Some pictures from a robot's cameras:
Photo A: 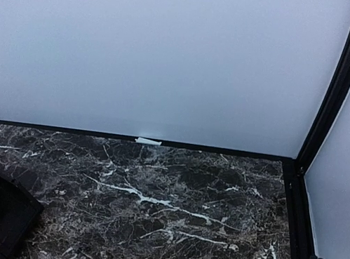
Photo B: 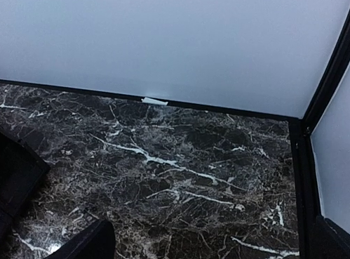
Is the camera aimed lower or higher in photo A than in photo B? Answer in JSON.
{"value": "higher"}
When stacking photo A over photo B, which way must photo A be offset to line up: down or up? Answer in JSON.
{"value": "up"}
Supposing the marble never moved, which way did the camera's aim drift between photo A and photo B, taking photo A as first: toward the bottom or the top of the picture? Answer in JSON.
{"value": "the bottom"}
